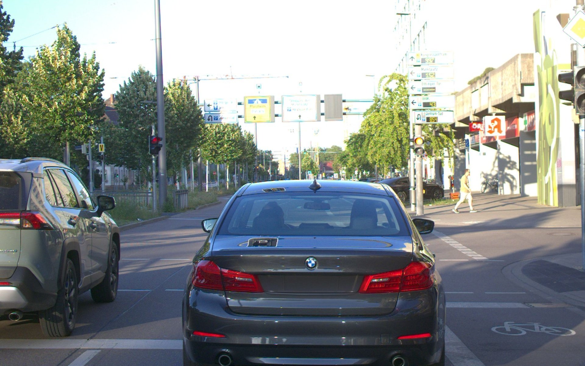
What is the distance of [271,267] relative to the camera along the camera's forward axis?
21.4ft

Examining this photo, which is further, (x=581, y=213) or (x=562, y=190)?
(x=562, y=190)

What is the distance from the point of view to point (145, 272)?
15.9 metres

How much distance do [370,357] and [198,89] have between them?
56470mm

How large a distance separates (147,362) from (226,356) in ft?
6.58

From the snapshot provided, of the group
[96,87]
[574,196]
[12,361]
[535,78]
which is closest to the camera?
[12,361]

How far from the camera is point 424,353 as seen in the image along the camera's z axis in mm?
6518

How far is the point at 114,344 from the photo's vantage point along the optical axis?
363 inches

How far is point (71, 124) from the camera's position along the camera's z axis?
34721 mm

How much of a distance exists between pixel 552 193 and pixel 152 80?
20.1 meters

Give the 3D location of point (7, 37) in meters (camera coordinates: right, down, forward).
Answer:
(-6.91, -3.42, 25.48)

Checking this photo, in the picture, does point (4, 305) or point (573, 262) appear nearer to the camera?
point (4, 305)

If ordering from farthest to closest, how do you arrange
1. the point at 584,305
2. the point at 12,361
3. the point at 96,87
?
1. the point at 96,87
2. the point at 584,305
3. the point at 12,361

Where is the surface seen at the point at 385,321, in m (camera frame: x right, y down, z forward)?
(0.59, 0.88, 6.47)

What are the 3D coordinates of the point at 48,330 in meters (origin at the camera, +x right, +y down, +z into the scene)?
(-2.14, 1.33, 9.23)

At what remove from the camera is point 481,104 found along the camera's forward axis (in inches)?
2440

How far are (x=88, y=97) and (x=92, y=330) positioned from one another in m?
24.3

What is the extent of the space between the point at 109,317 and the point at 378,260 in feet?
16.7

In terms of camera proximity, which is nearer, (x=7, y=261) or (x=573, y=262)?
(x=7, y=261)

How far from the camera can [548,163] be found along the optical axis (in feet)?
147

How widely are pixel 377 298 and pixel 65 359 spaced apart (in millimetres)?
3263

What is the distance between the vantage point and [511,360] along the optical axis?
866 centimetres

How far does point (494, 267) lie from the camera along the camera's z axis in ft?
56.0
